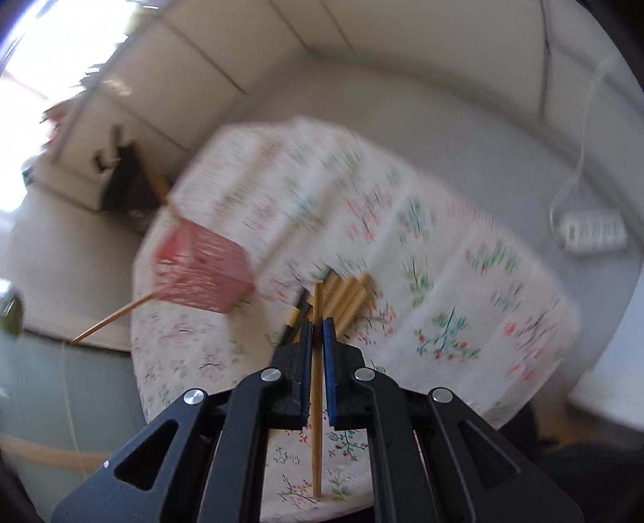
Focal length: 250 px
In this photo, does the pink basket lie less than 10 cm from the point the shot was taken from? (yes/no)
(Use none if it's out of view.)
no
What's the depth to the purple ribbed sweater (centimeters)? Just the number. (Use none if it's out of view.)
none
